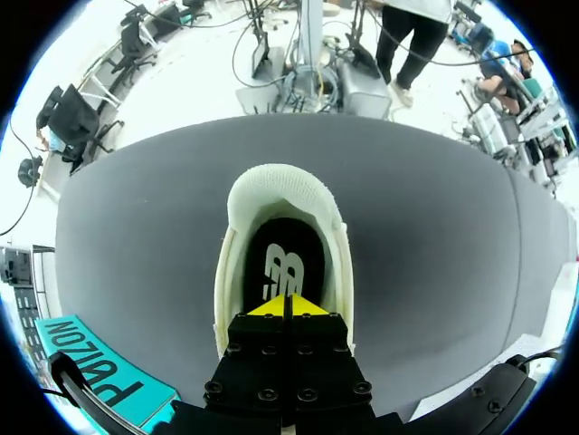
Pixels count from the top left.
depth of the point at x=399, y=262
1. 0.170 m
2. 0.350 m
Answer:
1.
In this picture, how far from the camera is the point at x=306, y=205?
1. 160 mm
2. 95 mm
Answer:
2.
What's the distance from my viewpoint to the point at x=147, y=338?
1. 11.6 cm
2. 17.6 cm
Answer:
2.
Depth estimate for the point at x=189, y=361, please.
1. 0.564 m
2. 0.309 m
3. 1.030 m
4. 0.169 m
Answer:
4.
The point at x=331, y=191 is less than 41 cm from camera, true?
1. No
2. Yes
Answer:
2.
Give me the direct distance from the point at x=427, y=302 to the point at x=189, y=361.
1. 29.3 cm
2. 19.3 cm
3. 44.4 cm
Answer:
1.
